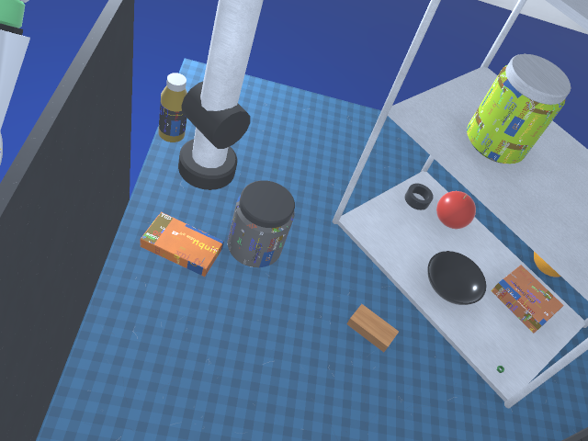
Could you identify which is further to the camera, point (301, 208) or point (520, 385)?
point (301, 208)

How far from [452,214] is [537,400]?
322 mm

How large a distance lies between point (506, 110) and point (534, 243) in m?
0.17

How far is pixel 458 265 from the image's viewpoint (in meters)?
0.98

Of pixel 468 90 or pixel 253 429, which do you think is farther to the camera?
pixel 468 90

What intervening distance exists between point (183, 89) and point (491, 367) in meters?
0.65

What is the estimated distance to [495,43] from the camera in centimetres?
90.5

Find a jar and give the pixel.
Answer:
(261, 223)

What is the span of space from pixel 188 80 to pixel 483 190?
0.64 meters

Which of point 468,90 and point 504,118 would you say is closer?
point 504,118

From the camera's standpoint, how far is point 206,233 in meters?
0.91

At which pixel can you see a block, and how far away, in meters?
(372, 328), 0.872 meters

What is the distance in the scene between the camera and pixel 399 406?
825 millimetres

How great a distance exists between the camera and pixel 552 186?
0.79 meters

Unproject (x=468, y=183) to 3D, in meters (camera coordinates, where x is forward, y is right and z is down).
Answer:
(0.756, 0.224, -0.048)

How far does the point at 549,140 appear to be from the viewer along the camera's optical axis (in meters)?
0.85

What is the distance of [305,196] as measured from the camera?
1.03m

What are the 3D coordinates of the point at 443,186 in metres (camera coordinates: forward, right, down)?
(1.126, 0.286, -0.066)

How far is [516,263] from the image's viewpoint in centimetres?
103.3
